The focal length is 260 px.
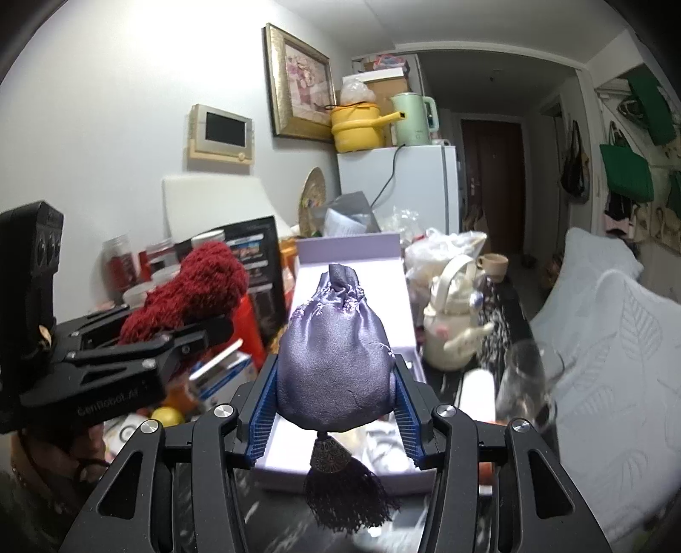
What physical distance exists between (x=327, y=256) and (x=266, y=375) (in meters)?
0.484

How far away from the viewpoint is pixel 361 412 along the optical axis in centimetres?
9.0

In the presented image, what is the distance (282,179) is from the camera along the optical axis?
0.872m

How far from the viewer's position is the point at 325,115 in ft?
3.276

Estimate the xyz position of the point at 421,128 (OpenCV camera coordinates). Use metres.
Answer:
(0.354, -0.667, 0.888)

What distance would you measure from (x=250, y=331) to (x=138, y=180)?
41.9 cm

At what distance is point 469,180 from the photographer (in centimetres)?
311.8

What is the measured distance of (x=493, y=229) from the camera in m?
3.190

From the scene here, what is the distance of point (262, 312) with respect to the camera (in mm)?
536

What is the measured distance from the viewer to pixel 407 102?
845mm

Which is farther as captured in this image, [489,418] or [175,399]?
[175,399]

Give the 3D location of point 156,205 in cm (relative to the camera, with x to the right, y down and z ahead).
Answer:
(-40.2, -19.2, 46.9)

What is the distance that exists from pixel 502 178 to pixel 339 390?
12.970ft

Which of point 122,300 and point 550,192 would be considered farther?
point 550,192

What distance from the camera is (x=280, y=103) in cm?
71.4

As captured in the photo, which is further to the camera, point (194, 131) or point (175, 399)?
point (194, 131)

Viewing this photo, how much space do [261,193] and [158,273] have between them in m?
0.484
